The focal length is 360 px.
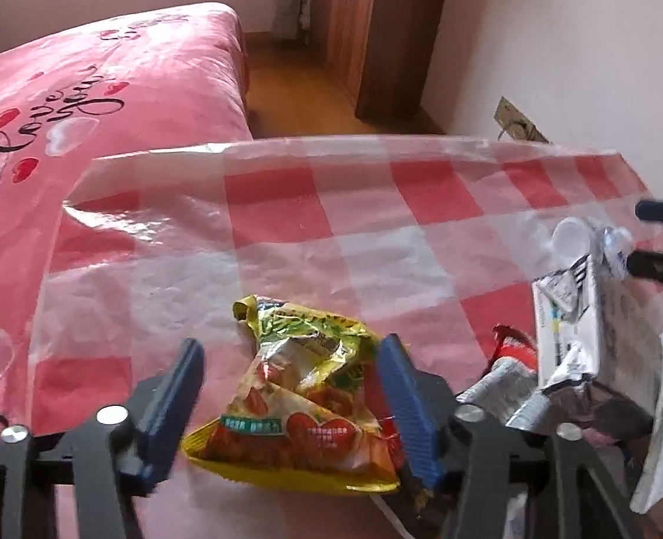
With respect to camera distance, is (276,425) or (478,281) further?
(478,281)

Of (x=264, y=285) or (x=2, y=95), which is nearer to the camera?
(x=264, y=285)

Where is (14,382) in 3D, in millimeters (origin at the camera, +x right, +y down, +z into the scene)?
(-258, 100, 200)

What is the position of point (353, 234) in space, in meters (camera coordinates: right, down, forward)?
(0.013, -0.020, 0.206)

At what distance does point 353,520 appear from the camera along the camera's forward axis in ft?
0.389

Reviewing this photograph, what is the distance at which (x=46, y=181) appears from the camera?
33.6 cm

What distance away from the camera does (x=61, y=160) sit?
359mm

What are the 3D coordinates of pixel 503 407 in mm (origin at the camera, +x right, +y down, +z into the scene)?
(71, 56, 127)

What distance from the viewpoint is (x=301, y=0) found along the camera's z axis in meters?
1.756

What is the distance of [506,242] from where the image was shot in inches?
8.75

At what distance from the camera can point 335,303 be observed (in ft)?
0.582

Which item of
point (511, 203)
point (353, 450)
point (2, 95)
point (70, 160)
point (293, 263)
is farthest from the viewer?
point (2, 95)

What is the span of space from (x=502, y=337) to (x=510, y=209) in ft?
0.367

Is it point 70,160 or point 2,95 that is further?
point 2,95

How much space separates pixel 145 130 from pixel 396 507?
0.476 meters

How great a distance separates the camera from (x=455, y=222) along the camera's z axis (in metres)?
0.225

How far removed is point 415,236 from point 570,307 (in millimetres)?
107

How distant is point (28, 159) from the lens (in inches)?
14.11

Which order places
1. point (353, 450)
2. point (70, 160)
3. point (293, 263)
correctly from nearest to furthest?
point (353, 450) → point (293, 263) → point (70, 160)

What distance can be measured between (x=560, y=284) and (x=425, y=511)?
107 millimetres

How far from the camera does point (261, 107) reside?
1.396 metres

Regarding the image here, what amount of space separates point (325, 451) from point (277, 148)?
188 millimetres

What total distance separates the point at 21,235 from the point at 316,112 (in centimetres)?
133.1
